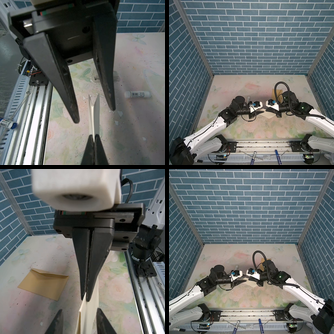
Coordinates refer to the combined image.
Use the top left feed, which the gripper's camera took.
### Determine whether the glue stick near (137, 94) is positioned to the right of the gripper in the frame. Write 1 for yes and 0 for no.
1

### Would the hand remain short of the glue stick near (137, 94) following a 51 centimetres forward move along its axis? Write 1 for yes and 0 for no.
0

